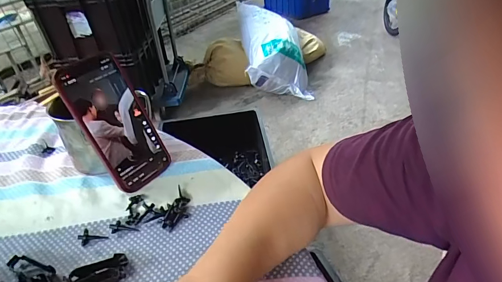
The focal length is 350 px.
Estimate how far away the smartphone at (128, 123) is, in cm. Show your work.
Opposite edges: (78, 60), (156, 178)
Physical span parallel to the image plane ≈ 16.7 cm
Span in pixels = √((156 − 78)² + (178 − 60)²) = 141 px
Distance from the camera = focal length × physical span / span in pixels = 350 × 16.7 / 141 = 41.5 cm
